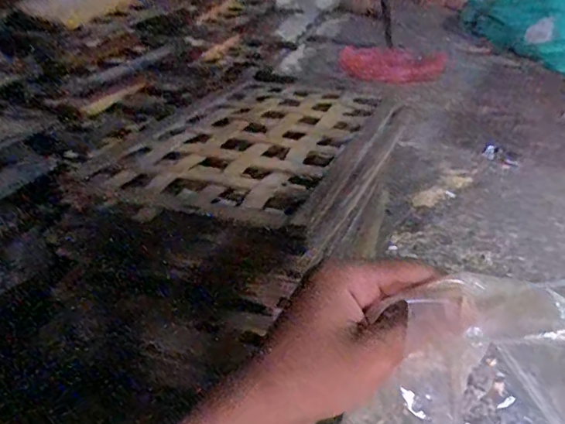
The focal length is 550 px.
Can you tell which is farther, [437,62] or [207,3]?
[437,62]

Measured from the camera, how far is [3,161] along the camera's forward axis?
2.145ft

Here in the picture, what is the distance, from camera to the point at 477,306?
0.894 feet

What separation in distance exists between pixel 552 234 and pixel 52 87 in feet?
3.180

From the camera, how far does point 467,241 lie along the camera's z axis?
1079mm

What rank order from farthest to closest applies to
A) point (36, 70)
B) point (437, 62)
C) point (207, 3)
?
1. point (437, 62)
2. point (207, 3)
3. point (36, 70)

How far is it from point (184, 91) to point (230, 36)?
179 millimetres

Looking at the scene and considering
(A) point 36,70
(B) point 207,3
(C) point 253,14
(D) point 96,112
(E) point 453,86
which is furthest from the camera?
(E) point 453,86

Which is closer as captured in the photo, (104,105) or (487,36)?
(104,105)

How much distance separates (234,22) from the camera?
44.67 inches

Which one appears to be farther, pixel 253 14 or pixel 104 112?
pixel 253 14

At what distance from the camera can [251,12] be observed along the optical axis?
1185 mm

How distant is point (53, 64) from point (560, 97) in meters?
1.582

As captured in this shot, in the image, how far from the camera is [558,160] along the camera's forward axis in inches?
57.21

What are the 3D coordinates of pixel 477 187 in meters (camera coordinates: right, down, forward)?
(0.447, -0.056, 1.260)

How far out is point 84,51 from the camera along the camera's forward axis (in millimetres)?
758

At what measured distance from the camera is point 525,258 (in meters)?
1.050

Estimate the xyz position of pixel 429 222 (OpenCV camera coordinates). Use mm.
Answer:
(307, 22, 1142)

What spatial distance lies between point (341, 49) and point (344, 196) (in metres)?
1.286

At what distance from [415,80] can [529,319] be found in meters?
1.672

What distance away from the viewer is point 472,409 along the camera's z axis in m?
0.270

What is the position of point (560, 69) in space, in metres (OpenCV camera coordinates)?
(0.974, -0.500, 1.923)

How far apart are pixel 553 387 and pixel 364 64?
166.1 centimetres
